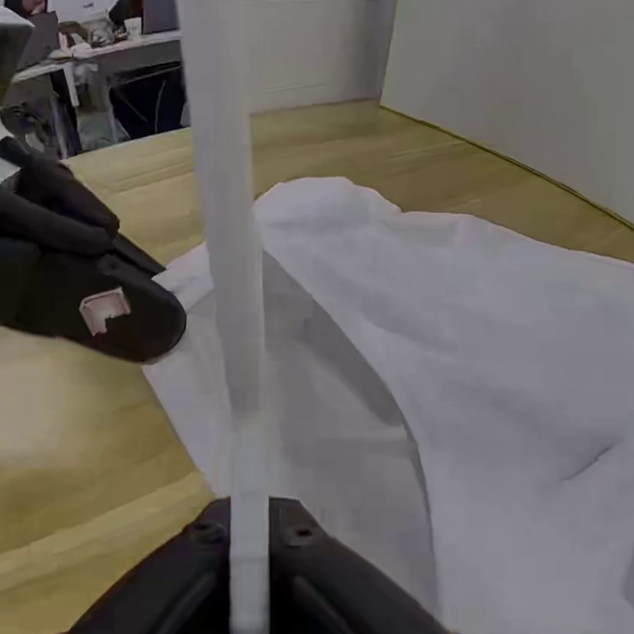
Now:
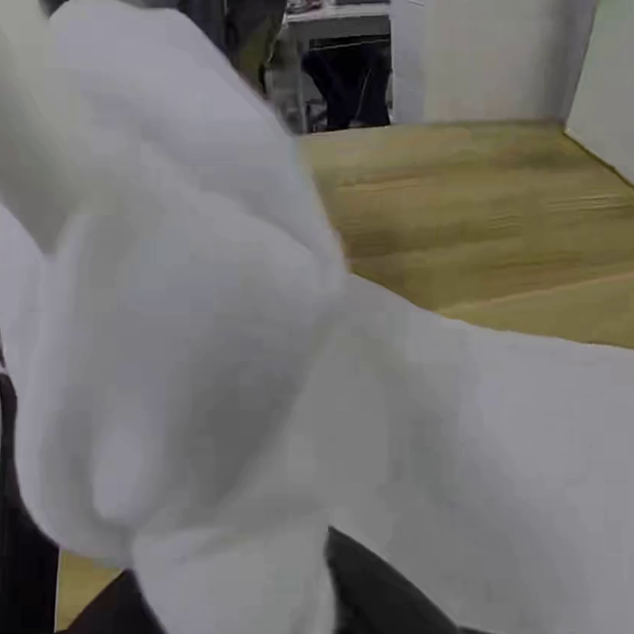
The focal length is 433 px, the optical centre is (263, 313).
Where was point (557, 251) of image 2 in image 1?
[396, 195]
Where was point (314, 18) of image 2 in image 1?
[122, 48]
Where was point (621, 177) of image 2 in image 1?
[441, 132]
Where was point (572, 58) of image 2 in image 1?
[378, 37]
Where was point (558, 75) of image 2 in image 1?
[366, 54]
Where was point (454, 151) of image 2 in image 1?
[274, 134]
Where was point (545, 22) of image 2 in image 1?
[349, 6]
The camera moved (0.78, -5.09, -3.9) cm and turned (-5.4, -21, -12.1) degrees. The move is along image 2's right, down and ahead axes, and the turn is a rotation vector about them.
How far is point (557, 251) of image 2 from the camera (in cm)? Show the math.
In image 1: (396, 195)
Lens distortion: too large to triangulate
Estimated depth ≈ 38.8 cm
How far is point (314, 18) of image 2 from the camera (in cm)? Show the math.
In image 1: (122, 48)
Lens distortion: too large to triangulate
Estimated depth ≈ 143.5 cm
